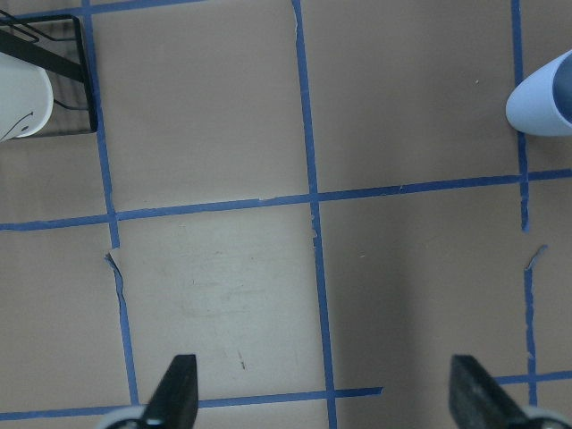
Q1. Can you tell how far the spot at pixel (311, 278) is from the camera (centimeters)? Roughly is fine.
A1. 49 centimeters.

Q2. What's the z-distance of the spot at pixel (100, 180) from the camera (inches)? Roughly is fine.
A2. 19 inches.

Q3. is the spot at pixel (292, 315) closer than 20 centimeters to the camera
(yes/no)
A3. No.

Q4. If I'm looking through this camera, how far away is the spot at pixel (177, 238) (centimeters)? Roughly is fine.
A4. 49 centimeters.

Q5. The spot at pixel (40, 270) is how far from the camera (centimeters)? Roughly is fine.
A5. 50 centimeters.

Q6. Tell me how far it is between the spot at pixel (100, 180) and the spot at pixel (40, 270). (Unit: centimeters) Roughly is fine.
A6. 14 centimeters.

